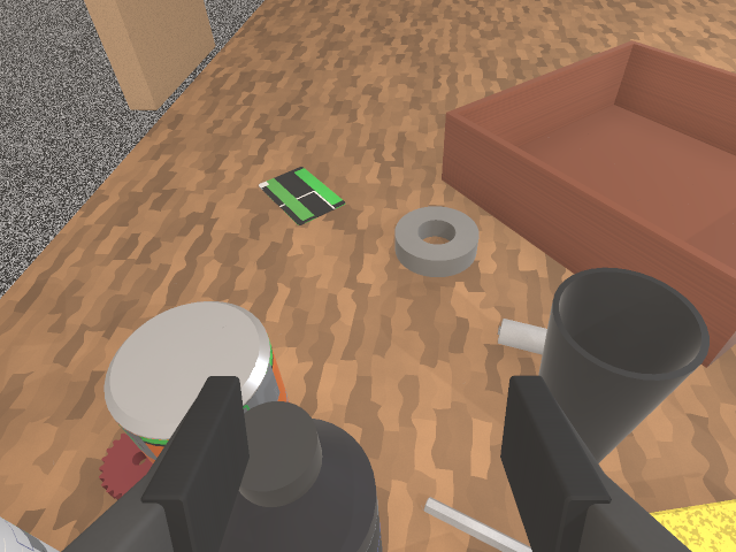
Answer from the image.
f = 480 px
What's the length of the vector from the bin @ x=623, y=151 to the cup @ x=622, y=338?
Close to 32.6 centimetres.

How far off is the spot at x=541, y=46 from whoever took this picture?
About 72.1 centimetres.

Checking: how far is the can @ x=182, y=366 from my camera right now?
It's roughly 21.4 centimetres from the lens.

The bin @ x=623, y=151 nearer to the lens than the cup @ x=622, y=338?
no

